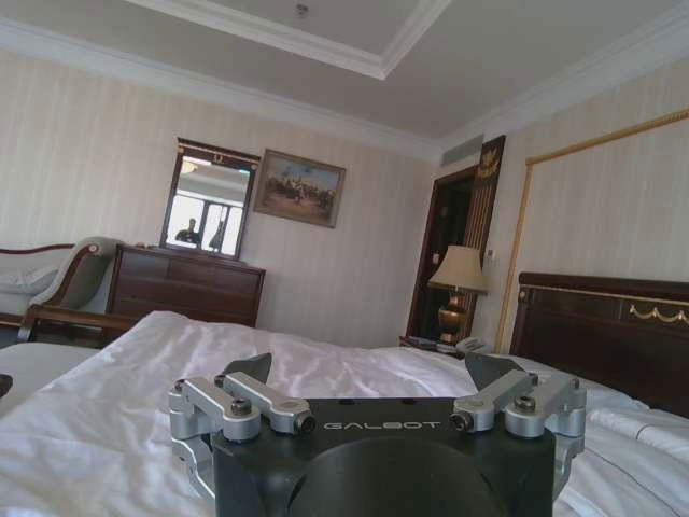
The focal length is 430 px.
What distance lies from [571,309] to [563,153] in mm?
998

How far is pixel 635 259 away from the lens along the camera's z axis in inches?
78.59

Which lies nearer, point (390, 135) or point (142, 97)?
point (142, 97)

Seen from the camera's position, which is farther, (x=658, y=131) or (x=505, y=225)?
(x=505, y=225)

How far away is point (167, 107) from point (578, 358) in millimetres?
3671

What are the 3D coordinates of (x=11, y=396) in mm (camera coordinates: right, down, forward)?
(-966, 383, 1211)

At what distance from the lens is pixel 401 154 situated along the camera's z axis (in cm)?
430.3

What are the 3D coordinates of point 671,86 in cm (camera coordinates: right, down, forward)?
(153.2, -83.8, 199.6)

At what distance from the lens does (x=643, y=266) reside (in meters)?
1.952

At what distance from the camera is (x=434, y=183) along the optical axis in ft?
14.340

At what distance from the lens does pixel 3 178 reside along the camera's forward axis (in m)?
3.393

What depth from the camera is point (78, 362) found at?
5.341 feet

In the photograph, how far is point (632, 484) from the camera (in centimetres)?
86.5

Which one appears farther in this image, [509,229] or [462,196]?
[462,196]

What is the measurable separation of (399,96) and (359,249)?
57.42 inches

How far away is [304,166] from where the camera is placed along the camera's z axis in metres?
4.030

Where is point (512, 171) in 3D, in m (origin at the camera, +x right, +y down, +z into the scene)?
(1.207, -0.671, 3.085)

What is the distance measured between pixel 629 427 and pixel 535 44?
214.2 centimetres

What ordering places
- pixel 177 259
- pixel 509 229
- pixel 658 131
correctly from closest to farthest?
1. pixel 658 131
2. pixel 509 229
3. pixel 177 259

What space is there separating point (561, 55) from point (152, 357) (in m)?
2.729

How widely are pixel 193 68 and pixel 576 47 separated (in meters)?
2.919

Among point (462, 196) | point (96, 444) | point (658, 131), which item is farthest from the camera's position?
point (462, 196)

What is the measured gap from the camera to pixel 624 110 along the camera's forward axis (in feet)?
7.297
